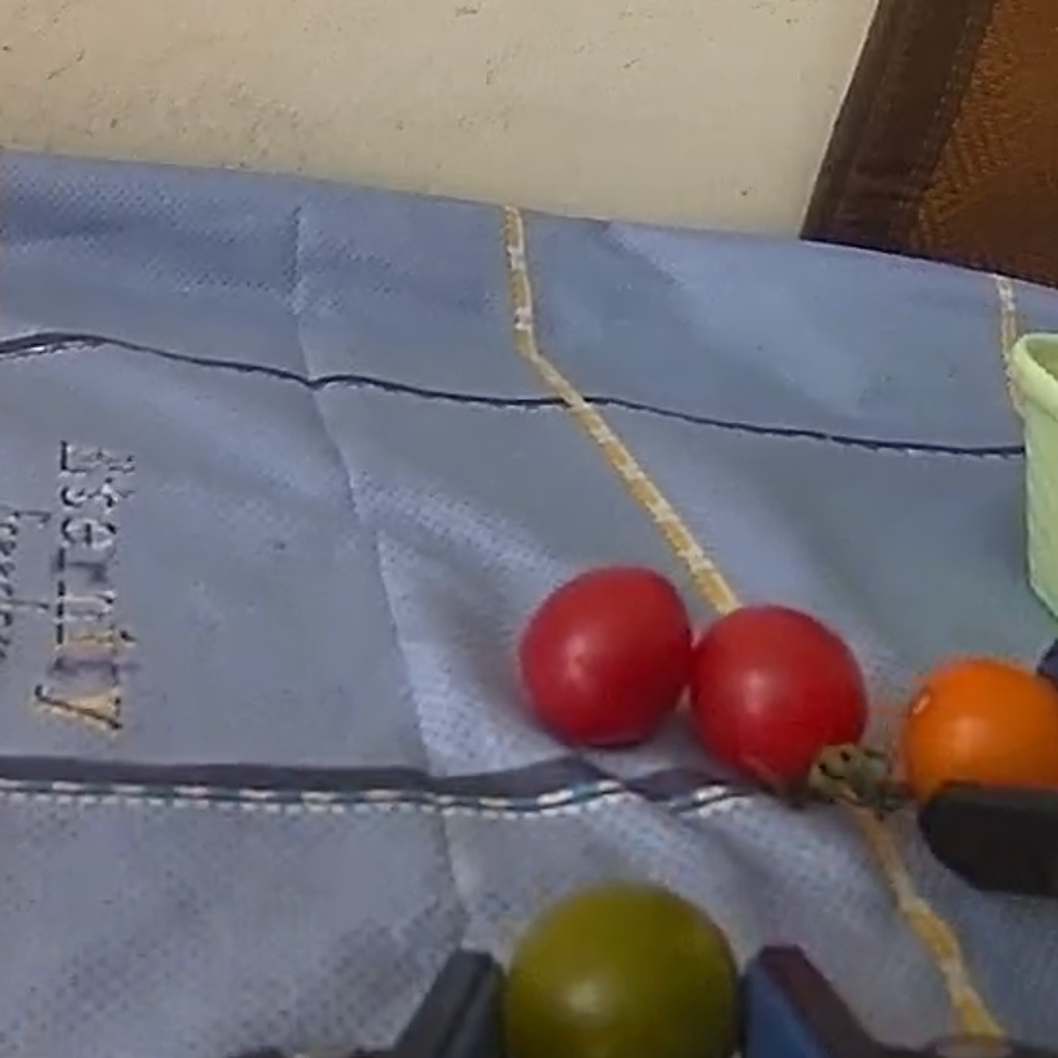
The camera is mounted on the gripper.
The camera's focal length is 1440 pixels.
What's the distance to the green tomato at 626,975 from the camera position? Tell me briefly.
Maybe 5.7 in.
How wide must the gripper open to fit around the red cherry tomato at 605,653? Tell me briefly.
Best guess: 1.1 in.
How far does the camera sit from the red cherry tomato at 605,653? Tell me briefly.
8.8 in from the camera.
